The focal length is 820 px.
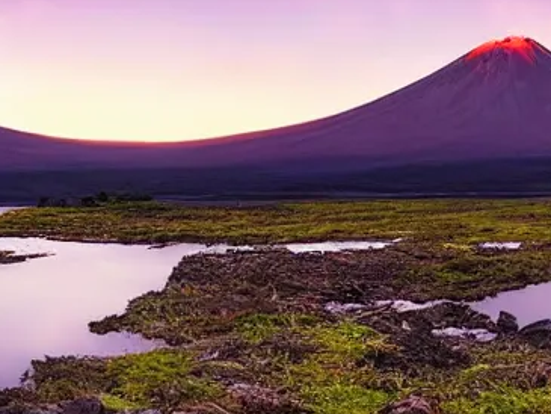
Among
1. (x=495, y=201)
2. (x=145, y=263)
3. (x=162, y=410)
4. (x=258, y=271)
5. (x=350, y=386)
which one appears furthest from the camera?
(x=495, y=201)

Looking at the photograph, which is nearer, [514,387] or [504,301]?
[514,387]

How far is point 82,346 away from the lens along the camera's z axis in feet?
51.3

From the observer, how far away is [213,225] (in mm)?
47254

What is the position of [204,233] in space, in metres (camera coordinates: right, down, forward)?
(-3.78, 1.39, 42.52)

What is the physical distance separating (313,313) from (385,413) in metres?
7.47

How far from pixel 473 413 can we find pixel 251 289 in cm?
1139

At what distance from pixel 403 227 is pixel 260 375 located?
33946 millimetres

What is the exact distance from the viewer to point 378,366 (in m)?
12.3

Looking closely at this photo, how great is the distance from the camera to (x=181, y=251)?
117 ft

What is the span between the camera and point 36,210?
195 feet

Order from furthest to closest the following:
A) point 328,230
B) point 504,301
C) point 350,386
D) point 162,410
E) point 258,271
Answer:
point 328,230
point 258,271
point 504,301
point 350,386
point 162,410

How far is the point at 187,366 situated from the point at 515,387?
14.7ft

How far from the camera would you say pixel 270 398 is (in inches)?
368

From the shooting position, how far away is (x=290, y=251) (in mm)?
31470

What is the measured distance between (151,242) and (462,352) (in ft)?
93.0

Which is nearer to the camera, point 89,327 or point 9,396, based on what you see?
point 9,396

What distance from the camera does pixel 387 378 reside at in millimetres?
11143

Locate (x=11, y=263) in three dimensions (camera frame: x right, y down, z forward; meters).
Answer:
(-10.26, 2.23, 30.84)

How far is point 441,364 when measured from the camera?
12607 millimetres

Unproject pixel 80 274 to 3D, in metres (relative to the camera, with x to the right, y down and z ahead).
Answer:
(-6.69, 2.32, 27.53)

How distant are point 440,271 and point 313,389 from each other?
1457 cm

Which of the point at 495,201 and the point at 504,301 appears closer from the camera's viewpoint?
the point at 504,301
